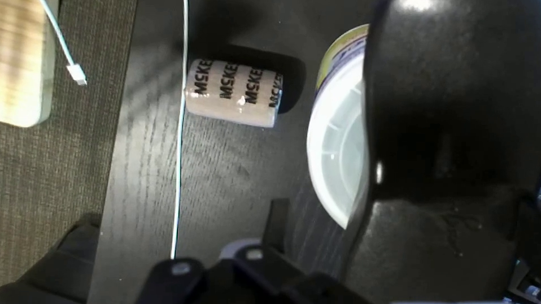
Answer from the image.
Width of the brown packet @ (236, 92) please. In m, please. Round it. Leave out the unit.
0.05
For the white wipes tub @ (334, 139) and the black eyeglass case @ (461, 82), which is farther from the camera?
white wipes tub
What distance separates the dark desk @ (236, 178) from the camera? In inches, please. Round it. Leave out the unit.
17
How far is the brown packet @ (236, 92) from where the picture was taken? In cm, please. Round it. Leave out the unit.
35
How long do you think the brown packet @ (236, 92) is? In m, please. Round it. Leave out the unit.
0.08
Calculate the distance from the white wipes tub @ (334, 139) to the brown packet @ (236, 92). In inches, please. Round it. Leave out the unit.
7
